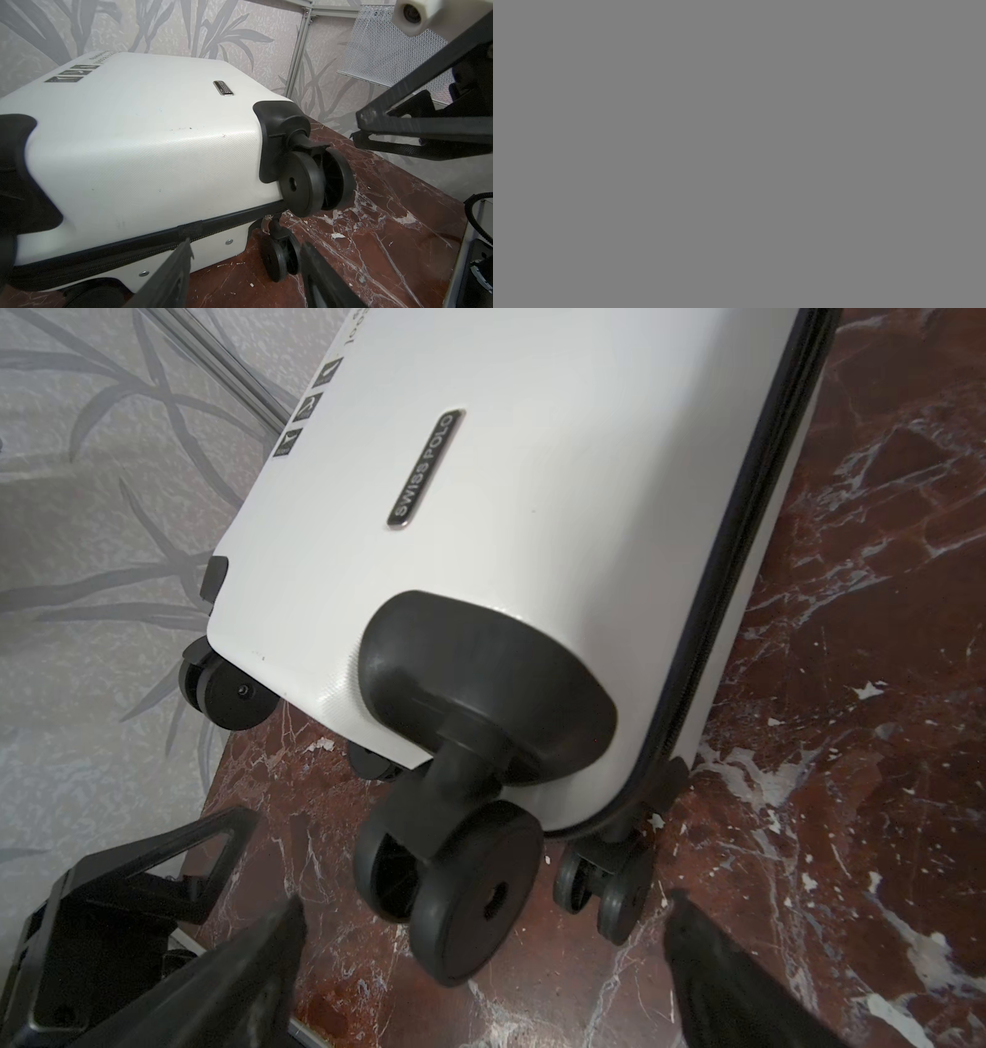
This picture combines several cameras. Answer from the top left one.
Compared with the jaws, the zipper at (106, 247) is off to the left.
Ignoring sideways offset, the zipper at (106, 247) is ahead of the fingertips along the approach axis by 37mm.
